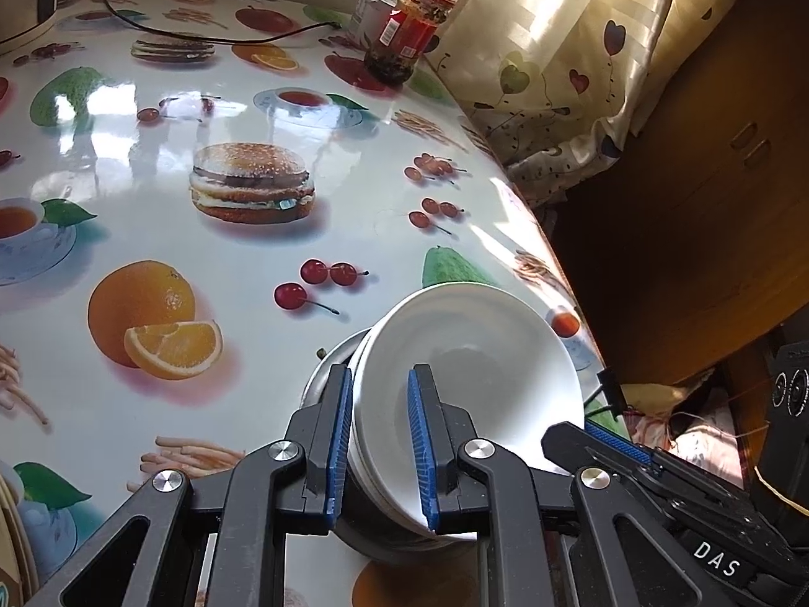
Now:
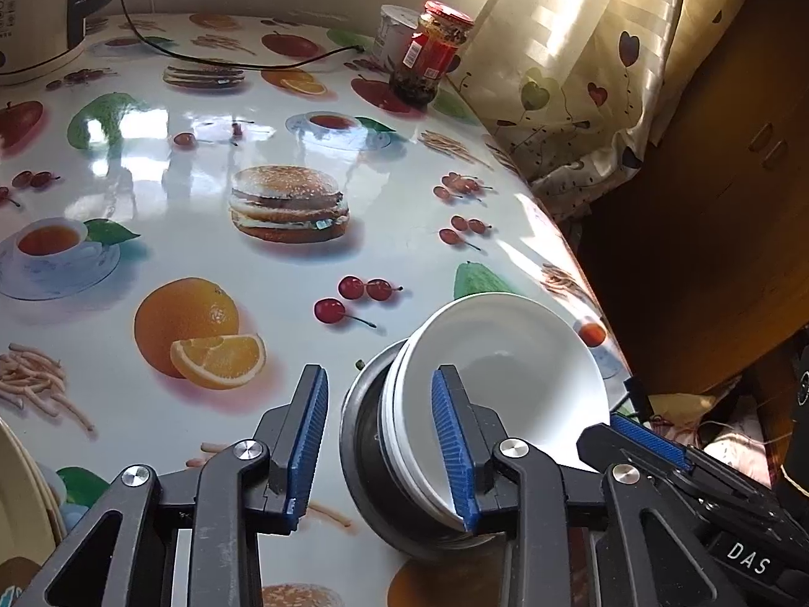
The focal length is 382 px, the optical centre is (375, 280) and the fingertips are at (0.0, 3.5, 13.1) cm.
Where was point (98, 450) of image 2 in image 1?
[53, 444]
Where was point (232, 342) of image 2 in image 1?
[188, 329]
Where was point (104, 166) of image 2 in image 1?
[67, 144]
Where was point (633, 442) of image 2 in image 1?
[599, 441]
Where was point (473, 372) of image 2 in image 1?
[439, 366]
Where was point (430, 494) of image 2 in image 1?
[387, 494]
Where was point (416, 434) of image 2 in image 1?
[375, 431]
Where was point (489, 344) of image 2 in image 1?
[457, 336]
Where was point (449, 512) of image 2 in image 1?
[404, 513]
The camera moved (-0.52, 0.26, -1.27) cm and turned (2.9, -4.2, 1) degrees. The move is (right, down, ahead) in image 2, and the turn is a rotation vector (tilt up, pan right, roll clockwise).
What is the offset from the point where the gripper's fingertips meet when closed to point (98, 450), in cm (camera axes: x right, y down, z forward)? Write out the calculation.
In image 1: (53, 444)
Lens distortion: too large to triangulate
Depth by eye ≈ 14.4 cm
Right of the camera ≈ -14.3 cm
Down from the camera ≈ 8.8 cm
Offset = (right, down, depth) - fingertips = (-14.3, 8.8, 14.4) - (0.0, 3.5, 13.1) = (-14.3, 5.3, 1.3) cm
Between the fingers? no
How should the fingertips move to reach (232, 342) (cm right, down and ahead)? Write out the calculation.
In image 1: (188, 329)
Lens distortion: too large to triangulate
Depth by eye ≈ 20.9 cm
Right of the camera ≈ -8.3 cm
Down from the camera ≈ 3.6 cm
Offset = (right, down, depth) - fingertips = (-8.3, 3.6, 20.9) - (0.0, 3.5, 13.1) = (-8.3, 0.1, 7.8) cm
Between the fingers? no
